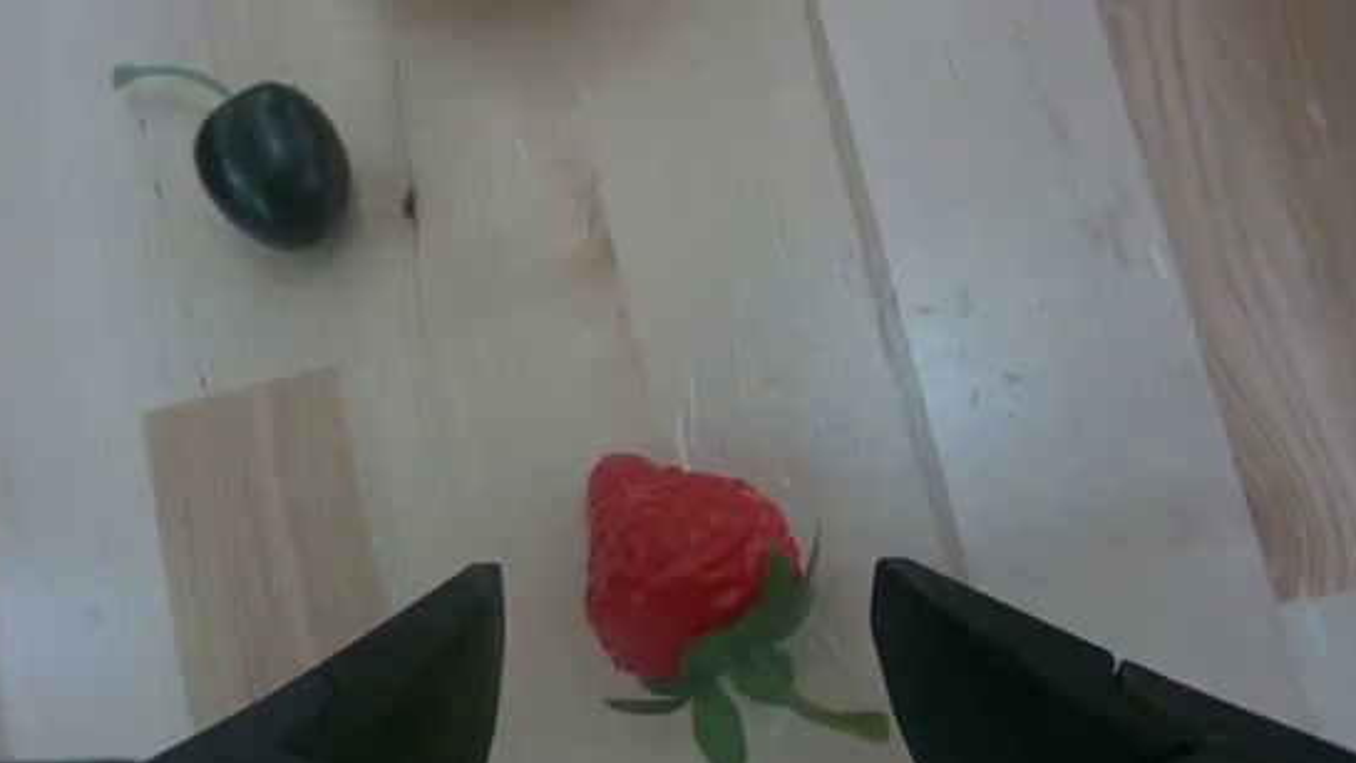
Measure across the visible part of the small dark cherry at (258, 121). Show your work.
Physical size ≈ 2.1 cm
Endpoints: (196, 173), (298, 89)
Apparent size = √((298 - 196)² + (173 - 89)²) = 132 px
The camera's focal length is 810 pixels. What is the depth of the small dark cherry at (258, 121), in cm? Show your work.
Depth = focal length × physical size / apparent size = 810 × 2.1 / 132 = 12.9 cm
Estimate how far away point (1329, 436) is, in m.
0.125
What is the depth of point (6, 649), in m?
0.145
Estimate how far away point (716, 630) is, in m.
0.104
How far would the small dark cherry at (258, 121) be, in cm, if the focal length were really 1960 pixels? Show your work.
Depth = focal length × physical size / apparent size = 1960 × 2.1 / 132 = 31.2 cm
